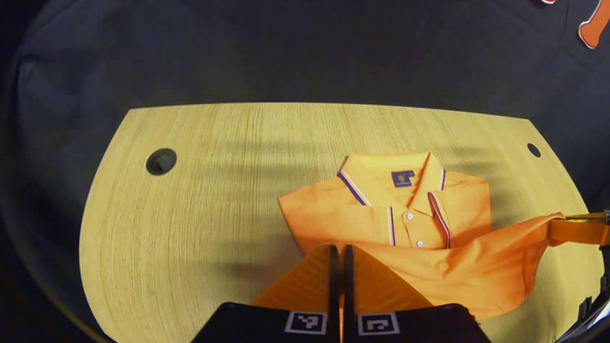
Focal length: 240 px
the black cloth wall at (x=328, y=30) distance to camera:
28.5 cm.
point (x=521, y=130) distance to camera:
45.5 cm.
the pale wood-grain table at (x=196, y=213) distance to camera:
29.5 cm.
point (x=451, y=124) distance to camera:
43.8 cm.
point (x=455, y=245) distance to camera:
26.2 cm.
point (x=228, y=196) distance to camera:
31.6 cm.
